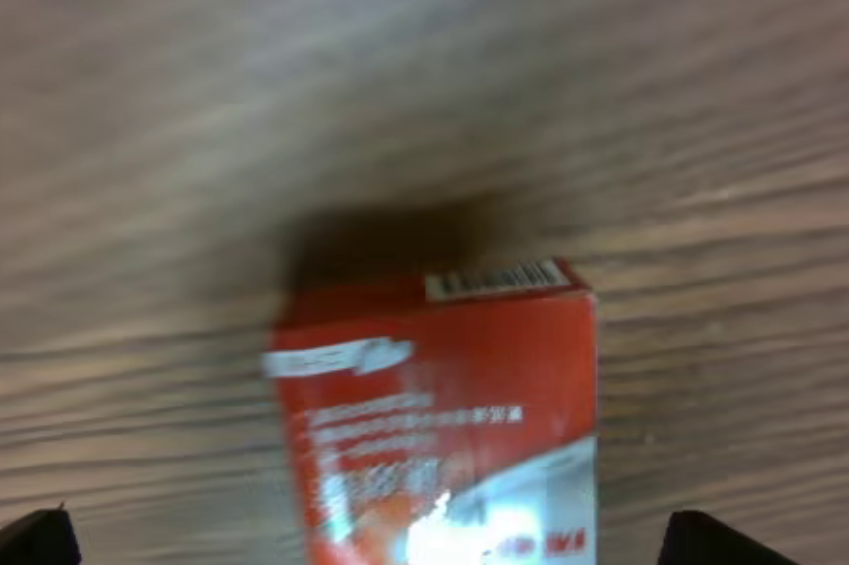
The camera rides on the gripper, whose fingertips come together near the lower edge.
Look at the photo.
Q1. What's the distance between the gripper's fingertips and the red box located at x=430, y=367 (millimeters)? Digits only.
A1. 45

